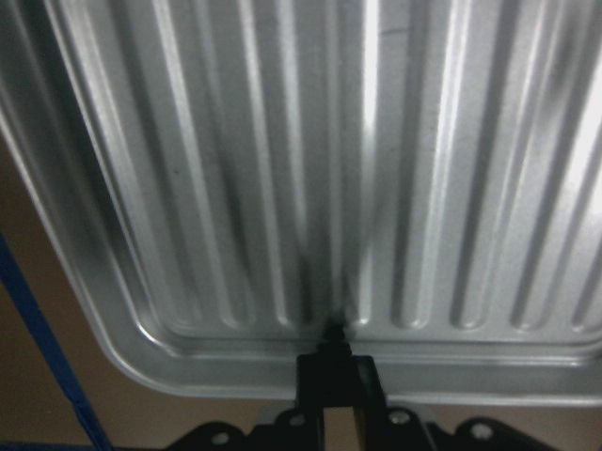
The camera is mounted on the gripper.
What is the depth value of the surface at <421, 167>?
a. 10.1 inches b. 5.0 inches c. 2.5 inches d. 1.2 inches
b. 5.0 inches
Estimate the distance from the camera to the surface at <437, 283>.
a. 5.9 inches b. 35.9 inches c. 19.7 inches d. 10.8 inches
a. 5.9 inches
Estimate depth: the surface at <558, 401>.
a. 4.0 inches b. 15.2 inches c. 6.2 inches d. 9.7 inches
c. 6.2 inches
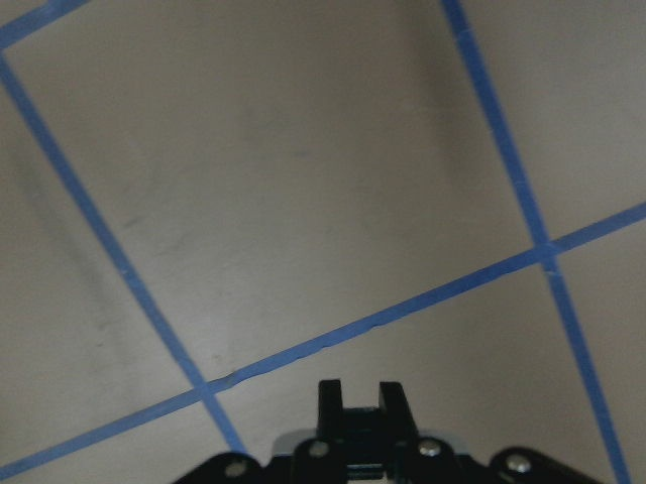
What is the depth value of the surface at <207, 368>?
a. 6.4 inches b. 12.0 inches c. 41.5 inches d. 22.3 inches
b. 12.0 inches
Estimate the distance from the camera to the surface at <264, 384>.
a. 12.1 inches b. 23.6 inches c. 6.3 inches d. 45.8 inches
a. 12.1 inches
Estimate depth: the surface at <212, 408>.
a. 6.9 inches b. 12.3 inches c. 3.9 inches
b. 12.3 inches
